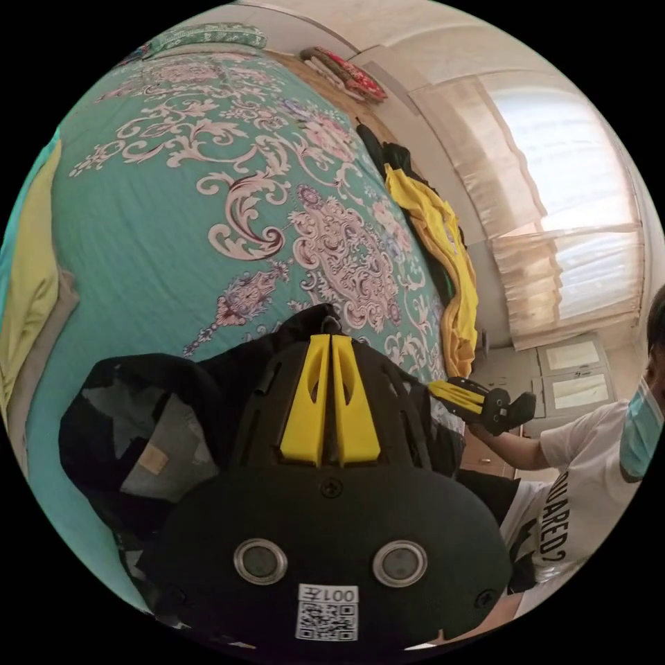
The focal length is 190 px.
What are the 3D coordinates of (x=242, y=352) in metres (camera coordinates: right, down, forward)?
(-0.073, 0.012, 0.146)

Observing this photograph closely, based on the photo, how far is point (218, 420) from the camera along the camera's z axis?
11.0cm

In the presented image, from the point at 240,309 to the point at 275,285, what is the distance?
0.149 ft

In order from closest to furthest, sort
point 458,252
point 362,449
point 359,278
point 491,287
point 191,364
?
1. point 362,449
2. point 191,364
3. point 359,278
4. point 458,252
5. point 491,287

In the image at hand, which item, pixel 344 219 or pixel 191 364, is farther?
pixel 344 219

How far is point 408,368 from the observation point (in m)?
0.335

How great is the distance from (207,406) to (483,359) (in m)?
2.824

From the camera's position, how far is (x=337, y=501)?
4.3 cm

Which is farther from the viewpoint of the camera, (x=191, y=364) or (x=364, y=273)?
(x=364, y=273)

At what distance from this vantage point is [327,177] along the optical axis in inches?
10.91

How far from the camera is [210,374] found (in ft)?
0.417

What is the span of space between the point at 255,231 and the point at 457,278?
1.804 ft

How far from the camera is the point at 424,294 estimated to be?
456 mm

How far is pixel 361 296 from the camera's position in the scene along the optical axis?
0.895ft

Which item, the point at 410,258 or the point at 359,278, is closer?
the point at 359,278

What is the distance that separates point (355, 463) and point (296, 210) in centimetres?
26.8

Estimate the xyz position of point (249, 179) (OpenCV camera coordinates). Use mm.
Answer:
(-104, -191, 178)

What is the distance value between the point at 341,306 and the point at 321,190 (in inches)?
7.77

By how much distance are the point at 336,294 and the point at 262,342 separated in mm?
120

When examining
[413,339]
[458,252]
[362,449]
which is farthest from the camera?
[458,252]

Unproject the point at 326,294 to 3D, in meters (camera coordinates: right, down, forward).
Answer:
(-0.010, -0.051, 0.231)

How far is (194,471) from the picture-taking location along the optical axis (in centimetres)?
10.7

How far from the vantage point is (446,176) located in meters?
1.043
